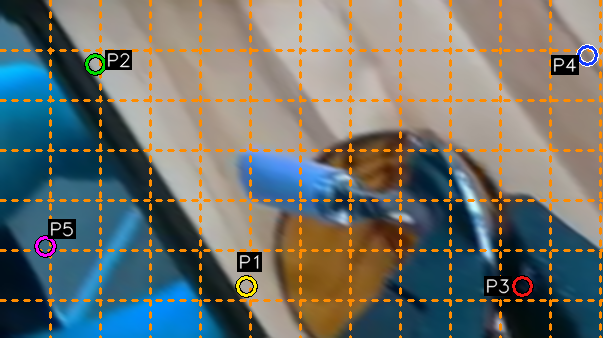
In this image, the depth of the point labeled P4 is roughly 12.8 inches.
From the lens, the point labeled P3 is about 3.1 inches away.
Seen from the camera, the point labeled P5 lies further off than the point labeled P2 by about 37.3 inches.
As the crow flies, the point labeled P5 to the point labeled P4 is 47.8 inches.
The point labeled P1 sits 15.5 inches from the camera.
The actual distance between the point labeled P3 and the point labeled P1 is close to 12.7 inches.
